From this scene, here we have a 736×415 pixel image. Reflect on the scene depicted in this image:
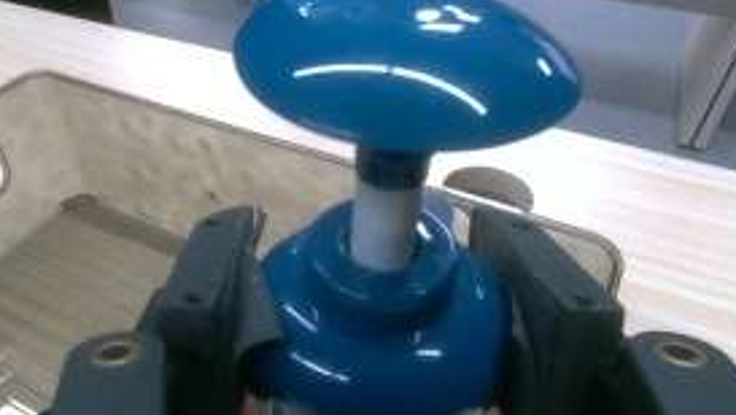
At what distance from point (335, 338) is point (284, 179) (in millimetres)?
169

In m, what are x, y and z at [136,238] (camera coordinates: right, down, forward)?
(-0.118, 0.016, 0.288)

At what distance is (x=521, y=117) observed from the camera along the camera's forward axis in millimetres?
62

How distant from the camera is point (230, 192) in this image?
0.26 metres

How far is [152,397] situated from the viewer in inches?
2.29

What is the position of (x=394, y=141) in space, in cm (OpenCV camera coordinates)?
(0.3, -0.7, 6.2)

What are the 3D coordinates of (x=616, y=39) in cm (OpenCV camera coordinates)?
(82.2, -56.4, 205.6)

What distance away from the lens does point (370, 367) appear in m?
0.07

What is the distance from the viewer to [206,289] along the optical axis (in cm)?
7.4

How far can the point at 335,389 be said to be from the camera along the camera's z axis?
0.07 m

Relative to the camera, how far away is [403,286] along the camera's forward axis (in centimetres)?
7.5

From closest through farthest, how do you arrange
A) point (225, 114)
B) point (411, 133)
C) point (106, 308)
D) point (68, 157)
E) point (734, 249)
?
point (411, 133) < point (106, 308) < point (68, 157) < point (734, 249) < point (225, 114)

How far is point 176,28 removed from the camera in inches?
77.19

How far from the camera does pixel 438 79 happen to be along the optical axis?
6.0 centimetres

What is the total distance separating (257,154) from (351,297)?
173mm

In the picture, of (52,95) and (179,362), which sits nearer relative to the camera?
(179,362)

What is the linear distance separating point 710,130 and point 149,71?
1.53 m

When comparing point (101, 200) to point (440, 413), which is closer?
point (440, 413)

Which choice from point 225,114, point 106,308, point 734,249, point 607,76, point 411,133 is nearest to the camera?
point 411,133

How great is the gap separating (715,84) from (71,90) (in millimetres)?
1586

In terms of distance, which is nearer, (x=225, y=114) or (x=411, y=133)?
(x=411, y=133)

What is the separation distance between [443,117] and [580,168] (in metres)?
0.32
